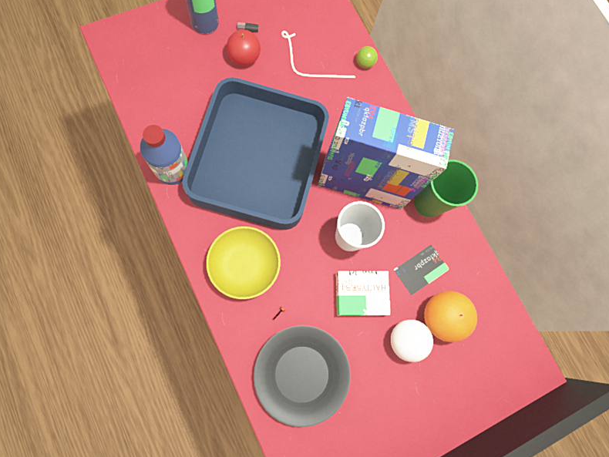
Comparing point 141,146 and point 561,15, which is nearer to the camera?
point 141,146

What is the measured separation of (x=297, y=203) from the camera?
78.5cm

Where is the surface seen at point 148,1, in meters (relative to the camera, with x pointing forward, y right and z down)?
(1.697, -0.600, -0.875)

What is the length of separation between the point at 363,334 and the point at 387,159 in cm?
30.3

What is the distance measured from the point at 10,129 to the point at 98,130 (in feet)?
0.96

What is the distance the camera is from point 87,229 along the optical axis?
1476 millimetres

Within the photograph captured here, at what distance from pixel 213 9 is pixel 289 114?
0.23m

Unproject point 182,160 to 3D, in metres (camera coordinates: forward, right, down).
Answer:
(0.721, -0.199, -0.111)

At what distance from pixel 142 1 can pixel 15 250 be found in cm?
103.2

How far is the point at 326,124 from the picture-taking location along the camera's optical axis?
2.559 ft

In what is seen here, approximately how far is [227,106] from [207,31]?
157 millimetres

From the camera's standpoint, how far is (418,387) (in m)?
0.73

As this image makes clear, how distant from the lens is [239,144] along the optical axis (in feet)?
2.63

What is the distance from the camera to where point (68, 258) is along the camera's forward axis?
1448 millimetres

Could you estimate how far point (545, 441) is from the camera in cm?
63.1

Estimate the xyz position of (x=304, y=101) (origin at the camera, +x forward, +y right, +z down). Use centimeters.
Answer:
(78.7, 0.1, -22.7)

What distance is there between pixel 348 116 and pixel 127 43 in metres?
0.49

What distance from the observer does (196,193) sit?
77.2cm

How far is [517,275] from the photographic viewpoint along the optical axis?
3.866 ft

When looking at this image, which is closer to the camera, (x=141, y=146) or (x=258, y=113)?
(x=141, y=146)
